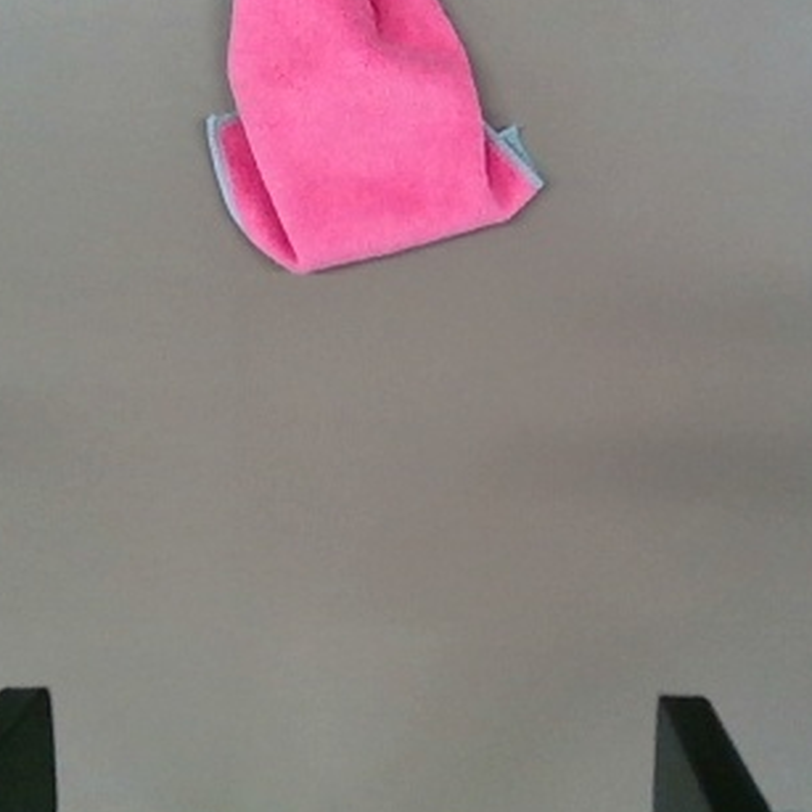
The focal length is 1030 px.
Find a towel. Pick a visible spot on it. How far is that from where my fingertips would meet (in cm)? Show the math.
Where the fingertips would meet: pixel (365, 715), depth ≈ 16.4 cm
Towel: pixel (353, 88), depth ≈ 52.6 cm
Ahead = object depth − fingertip depth = 52.6 − 16.4 = 36.2 cm
Right of the fingertips ≈ -3.0 cm
Down from the fingertips ≈ -19.0 cm
Distance = √(ahead² + right² + down²) = √(36.2² + (-3.0)² + (-19.0)²) = 41.0 cm
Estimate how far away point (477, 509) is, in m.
0.628
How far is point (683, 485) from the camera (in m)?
0.626
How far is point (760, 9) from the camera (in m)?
0.549
